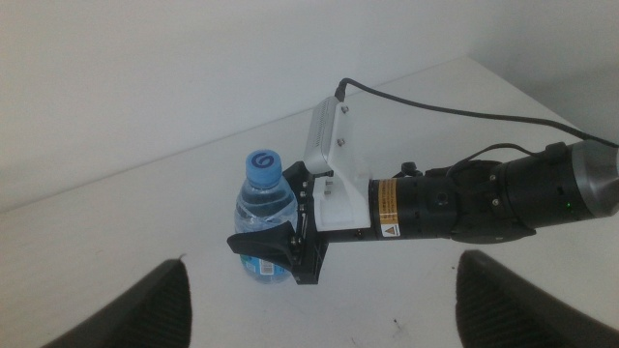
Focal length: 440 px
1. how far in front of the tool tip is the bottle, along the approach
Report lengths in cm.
24.9 cm.
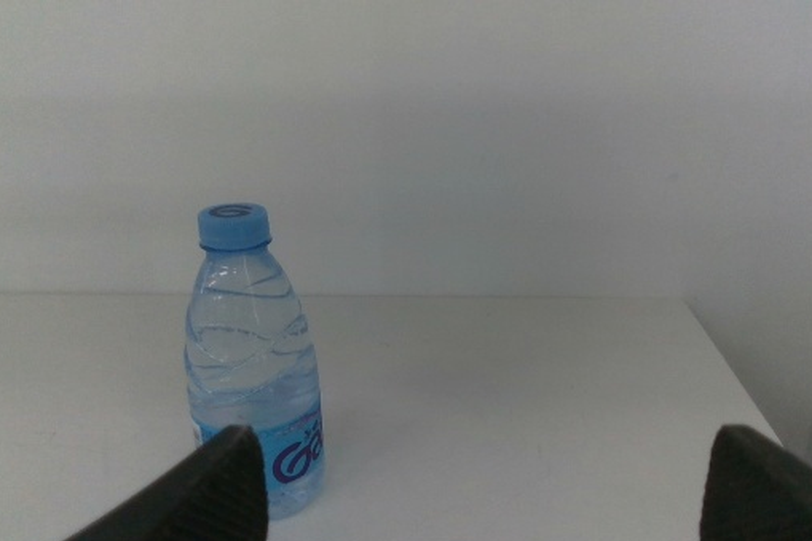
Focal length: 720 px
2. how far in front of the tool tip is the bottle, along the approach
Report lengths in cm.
21.0 cm.
